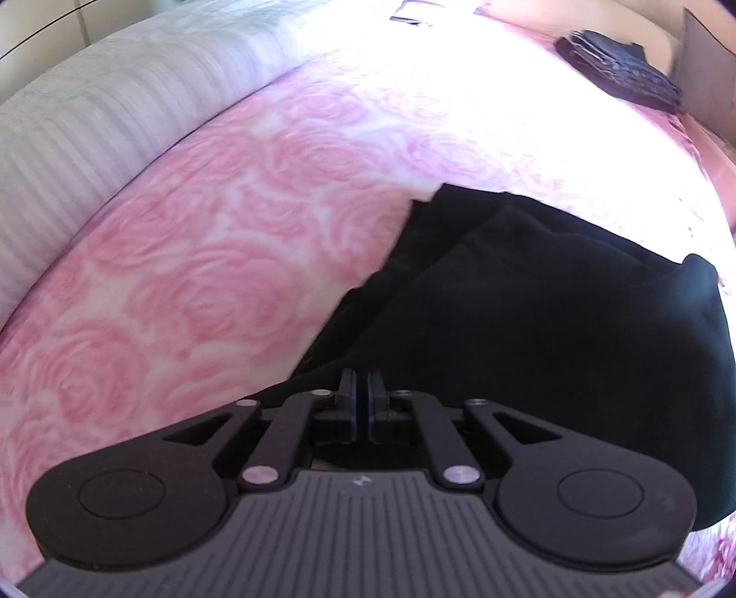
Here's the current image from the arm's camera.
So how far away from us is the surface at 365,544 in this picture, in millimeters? Roughly 46 millimeters
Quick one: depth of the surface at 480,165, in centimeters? Roughly 34.5 centimeters
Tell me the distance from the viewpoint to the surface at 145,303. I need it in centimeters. Roughly 24.1 centimeters
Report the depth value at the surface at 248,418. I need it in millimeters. Roughly 84 millimeters
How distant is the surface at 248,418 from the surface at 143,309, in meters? Roughly 0.219 meters
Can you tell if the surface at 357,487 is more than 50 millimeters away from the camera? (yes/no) Yes
